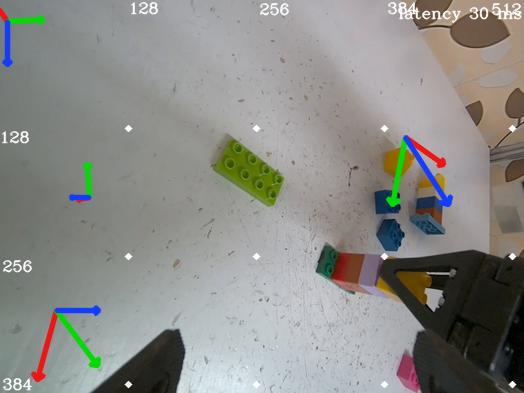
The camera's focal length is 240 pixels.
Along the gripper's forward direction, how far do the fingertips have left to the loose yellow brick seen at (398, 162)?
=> 29 cm
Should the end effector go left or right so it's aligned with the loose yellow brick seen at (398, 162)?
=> Right
